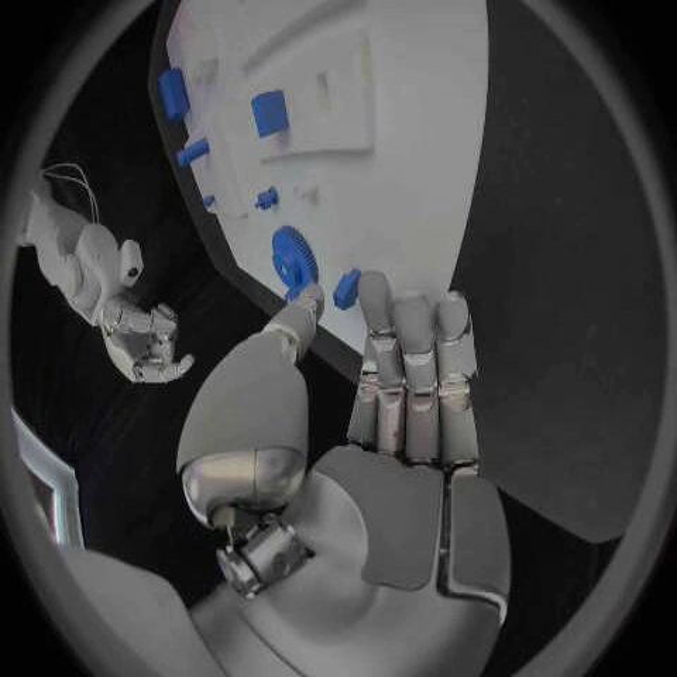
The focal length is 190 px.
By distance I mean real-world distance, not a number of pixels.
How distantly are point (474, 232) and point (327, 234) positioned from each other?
0.102 m

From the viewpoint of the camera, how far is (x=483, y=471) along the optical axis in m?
0.212

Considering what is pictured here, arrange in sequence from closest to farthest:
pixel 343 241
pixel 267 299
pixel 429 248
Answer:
pixel 429 248
pixel 343 241
pixel 267 299

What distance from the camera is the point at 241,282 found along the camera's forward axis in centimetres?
47.7

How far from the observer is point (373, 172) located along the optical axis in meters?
0.088

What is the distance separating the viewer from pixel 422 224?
0.293ft

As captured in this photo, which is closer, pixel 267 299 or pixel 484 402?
pixel 484 402

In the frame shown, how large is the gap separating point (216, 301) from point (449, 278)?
116.1 cm

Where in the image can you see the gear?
[294, 258]

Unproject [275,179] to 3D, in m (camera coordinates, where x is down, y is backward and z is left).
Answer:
(-0.109, -0.137, 0.055)

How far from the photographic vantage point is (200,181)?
0.218 meters

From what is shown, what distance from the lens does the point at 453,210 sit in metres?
0.074

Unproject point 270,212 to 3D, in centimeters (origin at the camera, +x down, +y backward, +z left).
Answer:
(-10.3, -17.0, 7.1)

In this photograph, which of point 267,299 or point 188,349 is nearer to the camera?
point 267,299

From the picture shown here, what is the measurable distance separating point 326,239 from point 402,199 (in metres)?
0.071

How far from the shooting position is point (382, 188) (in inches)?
3.54

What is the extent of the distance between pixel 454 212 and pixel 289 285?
154 mm

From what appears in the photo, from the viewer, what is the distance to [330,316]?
220mm
